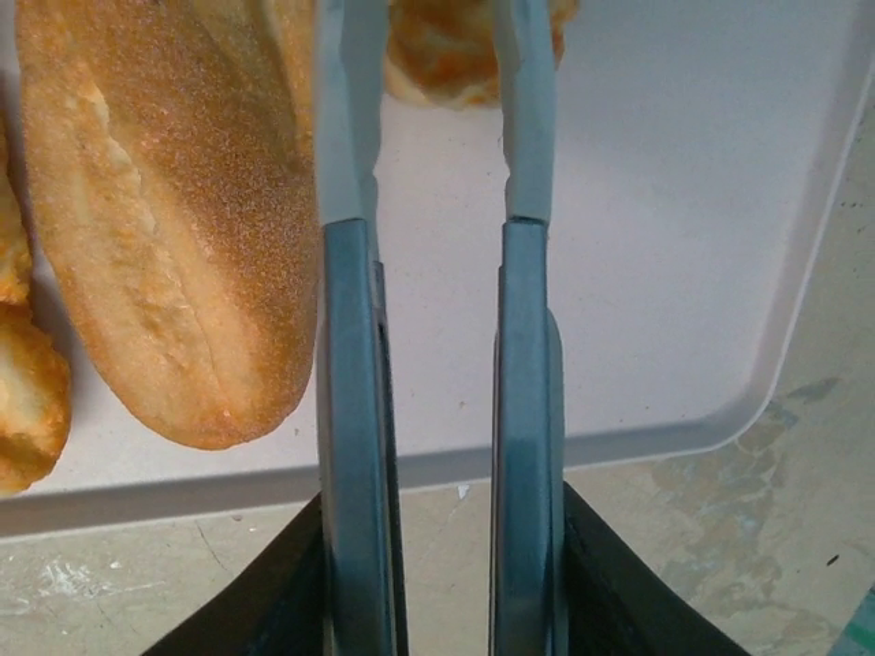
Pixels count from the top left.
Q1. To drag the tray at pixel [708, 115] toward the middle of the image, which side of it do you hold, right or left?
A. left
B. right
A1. A. left

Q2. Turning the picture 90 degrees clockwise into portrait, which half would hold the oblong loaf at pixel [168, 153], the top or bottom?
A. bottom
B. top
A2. B. top

